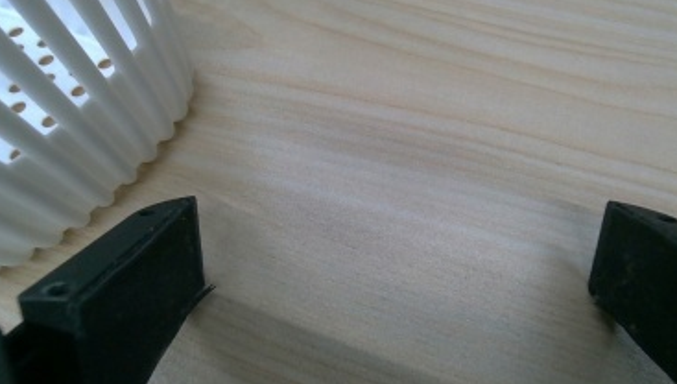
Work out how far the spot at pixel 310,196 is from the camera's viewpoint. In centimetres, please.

12.0 centimetres from the camera.

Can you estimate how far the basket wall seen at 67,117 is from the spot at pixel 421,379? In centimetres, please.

Approximately 10.3 centimetres.

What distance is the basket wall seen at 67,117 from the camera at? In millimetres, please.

It's 92 millimetres away.

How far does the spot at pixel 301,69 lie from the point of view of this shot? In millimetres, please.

The depth is 143 millimetres.

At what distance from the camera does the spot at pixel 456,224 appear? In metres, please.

I'd estimate 0.114 metres.

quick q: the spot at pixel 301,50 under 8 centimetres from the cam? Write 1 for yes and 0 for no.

0

